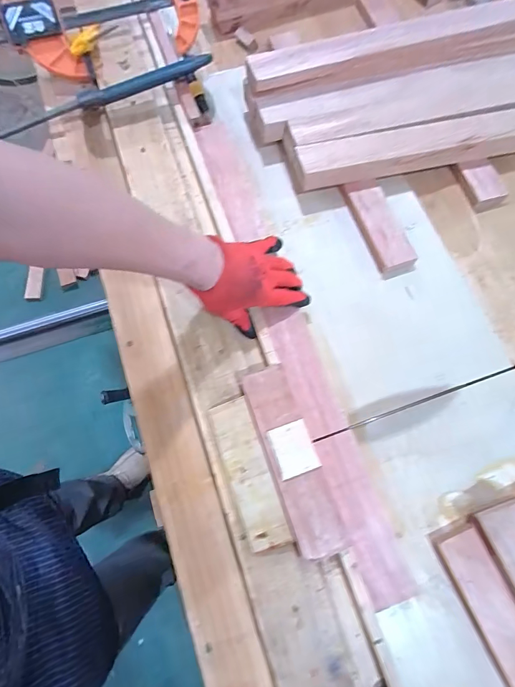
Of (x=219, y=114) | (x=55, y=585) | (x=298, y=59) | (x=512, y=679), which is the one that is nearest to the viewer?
(x=512, y=679)

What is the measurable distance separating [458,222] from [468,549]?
491 millimetres

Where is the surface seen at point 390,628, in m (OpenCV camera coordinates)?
(0.164, 0.352, 0.463)

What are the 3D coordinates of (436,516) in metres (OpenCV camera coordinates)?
(0.232, 0.225, 0.486)

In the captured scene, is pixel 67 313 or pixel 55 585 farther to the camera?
pixel 67 313

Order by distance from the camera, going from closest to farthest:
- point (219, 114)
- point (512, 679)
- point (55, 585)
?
point (512, 679), point (55, 585), point (219, 114)

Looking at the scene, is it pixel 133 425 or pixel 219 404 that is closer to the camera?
pixel 219 404

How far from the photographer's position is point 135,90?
0.614 metres

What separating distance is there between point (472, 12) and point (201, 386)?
31.48 inches

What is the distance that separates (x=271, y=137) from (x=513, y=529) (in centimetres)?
65.7

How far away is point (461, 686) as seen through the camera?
17.14 inches

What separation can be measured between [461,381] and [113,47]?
835mm

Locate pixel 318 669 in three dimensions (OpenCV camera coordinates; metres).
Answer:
(0.066, 0.356, 0.408)

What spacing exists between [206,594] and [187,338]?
1.059ft

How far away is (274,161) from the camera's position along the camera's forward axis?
2.181 feet

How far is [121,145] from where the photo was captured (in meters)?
0.619

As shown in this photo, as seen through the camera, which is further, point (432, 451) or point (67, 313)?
point (67, 313)

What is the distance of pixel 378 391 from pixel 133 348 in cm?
36.2

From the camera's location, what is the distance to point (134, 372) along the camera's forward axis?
542mm

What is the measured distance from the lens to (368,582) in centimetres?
42.9

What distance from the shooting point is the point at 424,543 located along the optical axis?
0.475 m

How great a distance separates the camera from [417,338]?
1.837 feet

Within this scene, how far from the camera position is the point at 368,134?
0.612 meters
